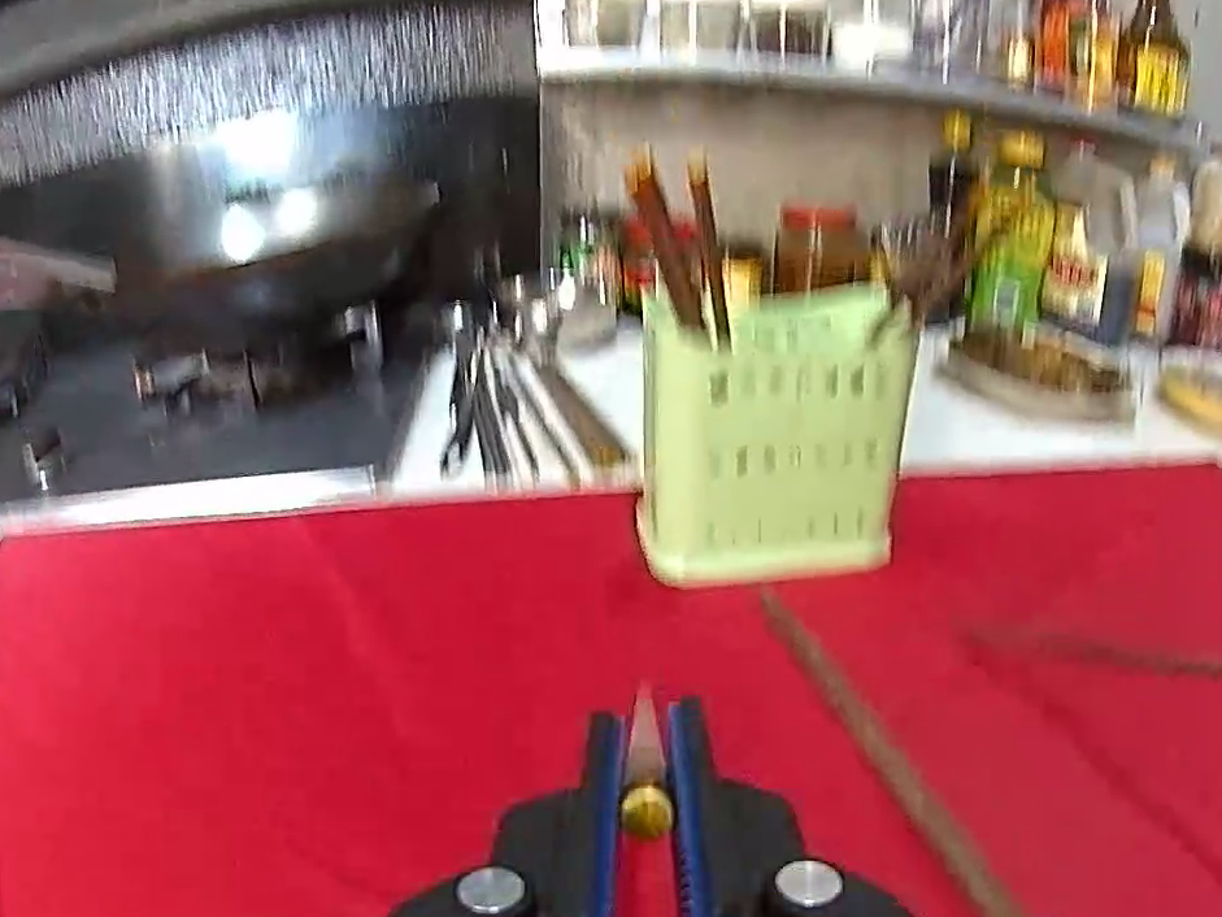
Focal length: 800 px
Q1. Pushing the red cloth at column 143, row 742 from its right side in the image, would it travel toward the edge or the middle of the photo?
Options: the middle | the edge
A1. the edge

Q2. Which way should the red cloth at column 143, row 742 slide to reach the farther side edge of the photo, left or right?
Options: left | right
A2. right

